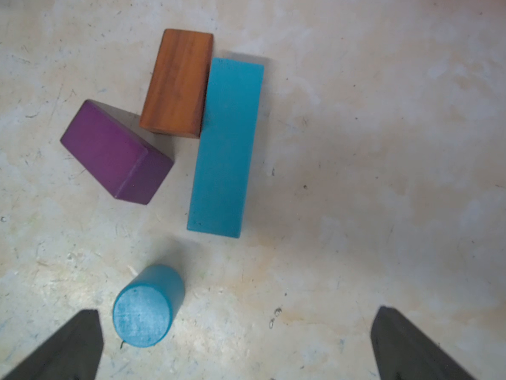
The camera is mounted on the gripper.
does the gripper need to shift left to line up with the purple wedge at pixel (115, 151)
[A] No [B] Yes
[B] Yes
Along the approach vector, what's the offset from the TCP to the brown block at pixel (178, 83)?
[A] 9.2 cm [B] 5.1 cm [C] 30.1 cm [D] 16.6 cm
[A] 9.2 cm
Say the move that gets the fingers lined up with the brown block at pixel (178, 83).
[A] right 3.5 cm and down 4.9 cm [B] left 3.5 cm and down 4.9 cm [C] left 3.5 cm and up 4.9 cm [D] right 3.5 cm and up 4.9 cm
[C] left 3.5 cm and up 4.9 cm
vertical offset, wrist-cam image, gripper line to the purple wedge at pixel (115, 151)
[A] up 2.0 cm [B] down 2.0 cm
[A] up 2.0 cm
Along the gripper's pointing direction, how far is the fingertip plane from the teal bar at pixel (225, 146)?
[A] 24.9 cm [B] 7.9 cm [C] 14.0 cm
[B] 7.9 cm
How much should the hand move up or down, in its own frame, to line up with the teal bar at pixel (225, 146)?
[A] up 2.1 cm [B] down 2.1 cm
[A] up 2.1 cm
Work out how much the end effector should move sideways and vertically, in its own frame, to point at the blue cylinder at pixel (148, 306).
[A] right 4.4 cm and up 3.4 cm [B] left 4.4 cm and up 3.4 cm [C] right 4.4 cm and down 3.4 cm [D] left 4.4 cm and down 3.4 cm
[D] left 4.4 cm and down 3.4 cm
